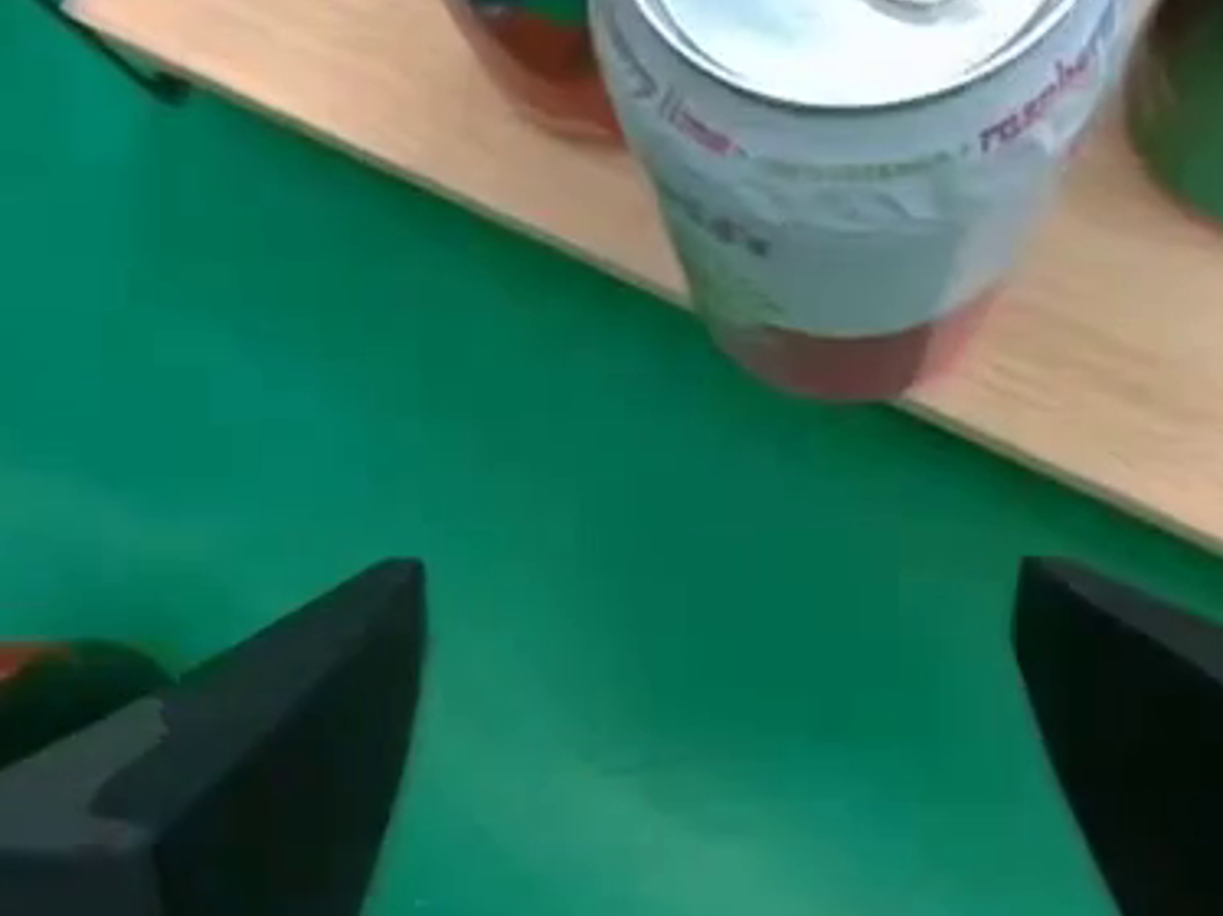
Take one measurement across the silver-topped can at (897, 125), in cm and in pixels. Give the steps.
Actual size ≈ 5.5 cm
Edge pixels: (619, 125), (1087, 125)
Apparent size = 1087 - 619 = 468 px
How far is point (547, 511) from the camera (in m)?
0.279
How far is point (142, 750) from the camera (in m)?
0.065
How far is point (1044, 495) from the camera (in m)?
0.259
